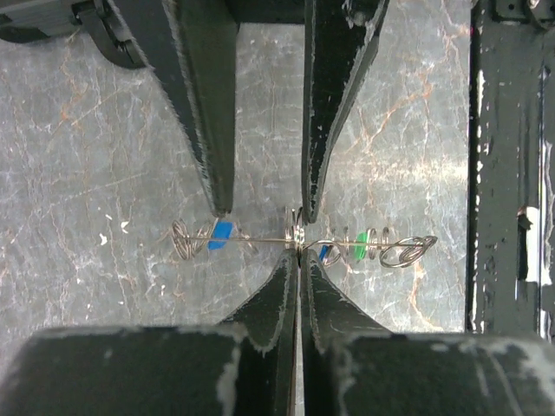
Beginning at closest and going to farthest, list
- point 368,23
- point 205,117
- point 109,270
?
1. point 368,23
2. point 205,117
3. point 109,270

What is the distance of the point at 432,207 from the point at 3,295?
424 mm

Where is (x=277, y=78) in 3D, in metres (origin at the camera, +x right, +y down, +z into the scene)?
(0.001, -0.129, 0.373)

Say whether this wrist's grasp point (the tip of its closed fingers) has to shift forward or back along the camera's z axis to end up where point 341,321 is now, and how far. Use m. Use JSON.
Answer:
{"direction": "back", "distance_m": 0.070}

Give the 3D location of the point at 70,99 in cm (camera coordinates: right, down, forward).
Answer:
(-20.9, -11.0, 39.4)

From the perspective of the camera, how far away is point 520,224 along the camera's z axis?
0.34m

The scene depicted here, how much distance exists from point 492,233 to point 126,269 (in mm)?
352

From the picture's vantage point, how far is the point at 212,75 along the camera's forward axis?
12.3cm

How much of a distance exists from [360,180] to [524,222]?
6.26 inches

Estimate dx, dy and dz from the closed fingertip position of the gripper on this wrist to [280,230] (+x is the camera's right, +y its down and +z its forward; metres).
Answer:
(-0.005, 0.002, 0.211)

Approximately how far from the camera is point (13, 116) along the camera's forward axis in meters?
0.40

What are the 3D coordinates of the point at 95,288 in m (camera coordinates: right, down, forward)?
(-0.174, 0.078, 0.373)

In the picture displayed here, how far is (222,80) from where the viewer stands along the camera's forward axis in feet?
0.44

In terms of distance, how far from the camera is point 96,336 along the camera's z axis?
3.5cm

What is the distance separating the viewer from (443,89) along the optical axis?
0.35 meters

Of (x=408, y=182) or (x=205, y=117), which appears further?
(x=408, y=182)

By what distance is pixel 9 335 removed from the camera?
0.38 meters

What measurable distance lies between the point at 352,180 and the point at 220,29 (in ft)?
0.81

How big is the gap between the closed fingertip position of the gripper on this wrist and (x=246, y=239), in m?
0.21

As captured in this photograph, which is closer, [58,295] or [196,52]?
[196,52]

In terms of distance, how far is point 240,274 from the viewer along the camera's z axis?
14.18 inches

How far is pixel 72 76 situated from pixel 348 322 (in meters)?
0.42

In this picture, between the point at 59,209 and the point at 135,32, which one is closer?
the point at 135,32

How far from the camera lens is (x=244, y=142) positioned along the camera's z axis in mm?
371

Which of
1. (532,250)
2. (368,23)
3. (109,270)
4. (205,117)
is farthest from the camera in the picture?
(109,270)

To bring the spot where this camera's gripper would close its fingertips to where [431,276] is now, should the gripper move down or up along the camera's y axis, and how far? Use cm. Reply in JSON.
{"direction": "down", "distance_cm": 4.5}

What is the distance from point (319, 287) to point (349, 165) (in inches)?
10.60
